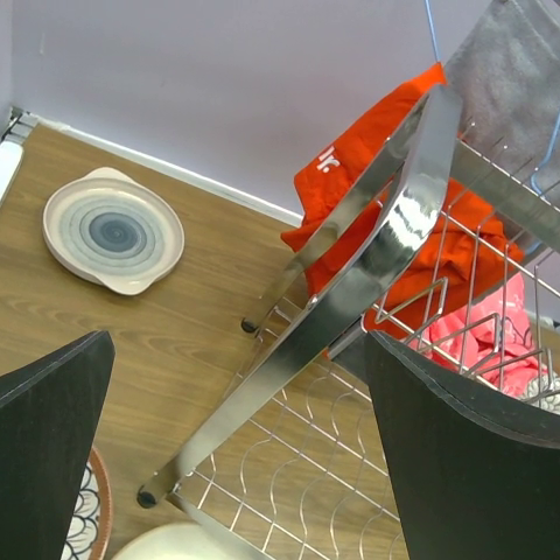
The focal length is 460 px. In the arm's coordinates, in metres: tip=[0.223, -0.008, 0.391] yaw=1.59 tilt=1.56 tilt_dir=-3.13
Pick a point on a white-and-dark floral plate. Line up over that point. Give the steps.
White-and-dark floral plate: at (90, 530)
Spot straight below the gripper: (84, 540)
Error right in the picture ≈ 0.004 m
Error up in the picture ≈ 0.009 m
Picture right, in the arm's axes = (cos(yaw), sin(yaw)) = (cos(1.59), sin(1.59)) = (-0.019, 1.000)
Picture up, in the arm's axes = (-sin(yaw), cos(yaw)) = (-1.000, -0.019)
Move = error right × picture right + error up × picture up = 0.004 × (-0.019, 1.000) + 0.009 × (-1.000, -0.019) = (-0.009, 0.004) m
New position = tip + move = (0.223, -0.008) + (-0.009, 0.004) = (0.214, -0.004) m
Length of the move = √((-0.009)² + 0.004²) = 0.010 m
Lined up to begin with (within 0.02 m)? 0.010 < 0.02, so yes
